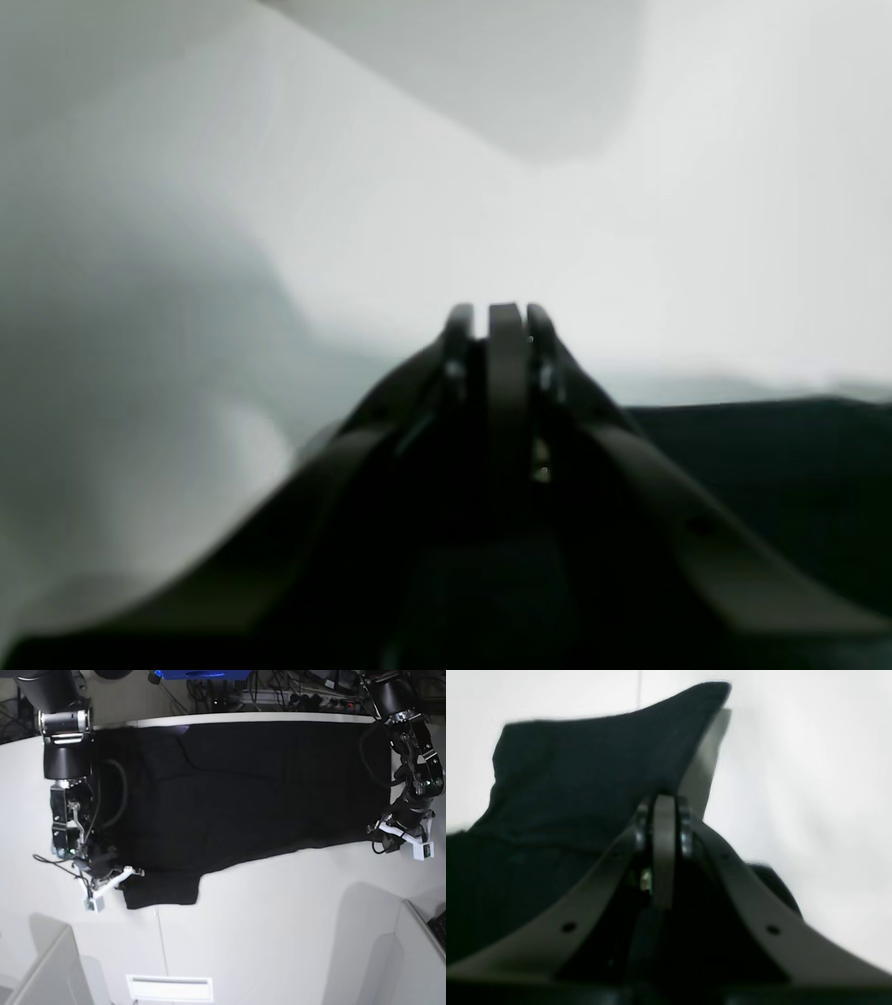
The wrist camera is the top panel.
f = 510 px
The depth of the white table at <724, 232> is 9.2 inches.
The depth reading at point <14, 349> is 8.2 inches.
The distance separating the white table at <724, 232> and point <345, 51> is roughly 8.1 inches.
